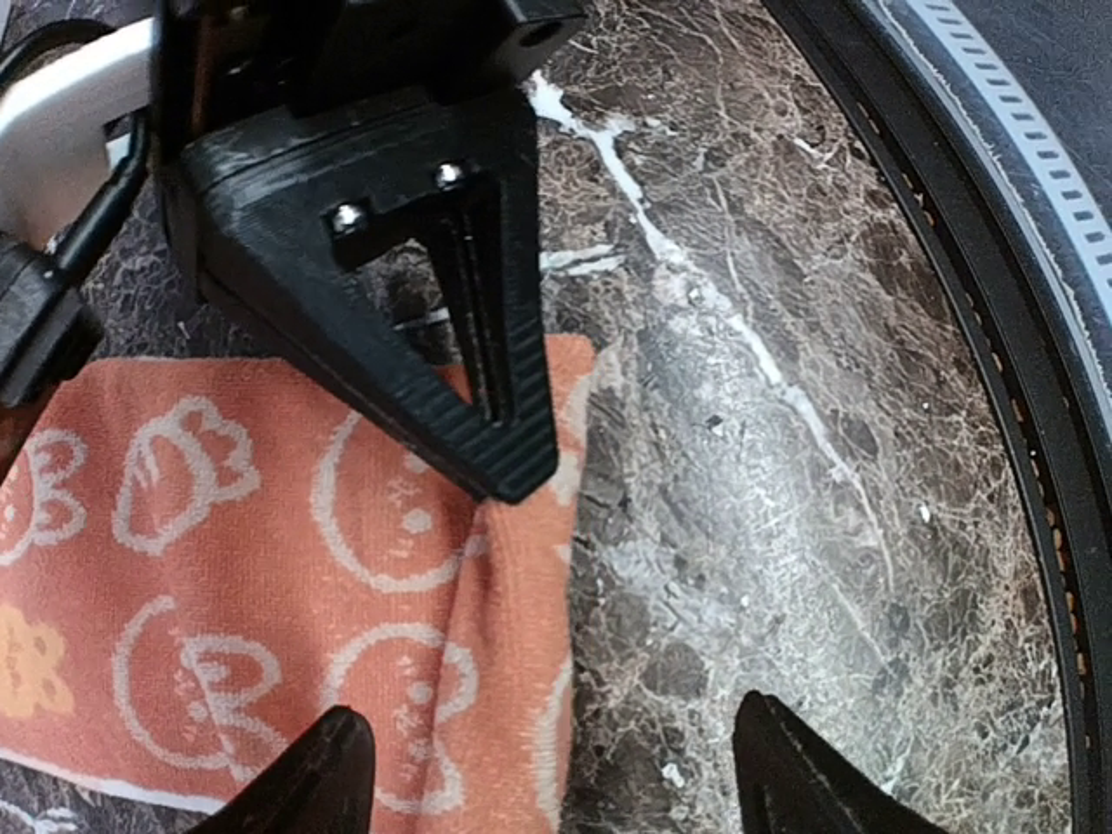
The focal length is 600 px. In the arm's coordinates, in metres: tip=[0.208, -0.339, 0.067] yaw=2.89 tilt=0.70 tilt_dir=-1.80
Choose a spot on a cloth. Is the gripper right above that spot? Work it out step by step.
Cloth: at (233, 563)
Spot straight below the gripper: (556, 720)
Error right in the picture ≈ -0.082 m
Error up in the picture ≈ 0.030 m
Picture right, in the arm's axes = (cos(yaw), sin(yaw)) = (cos(2.89), sin(2.89)) = (-0.969, 0.249)
Picture up, in the arm's axes = (-sin(yaw), cos(yaw)) = (-0.249, -0.969)
Move = error right * picture right + error up * picture up = -0.082 * (-0.969, 0.249) + 0.030 * (-0.249, -0.969) = (0.072, -0.049) m
New position = tip + move = (0.208, -0.339) + (0.072, -0.049) = (0.280, -0.388) m
Length of the move = sqrt(0.072^2 + (-0.049)^2) = 0.087 m
Lined up (within 0.02 m)? 0.087 >= 0.02, so no
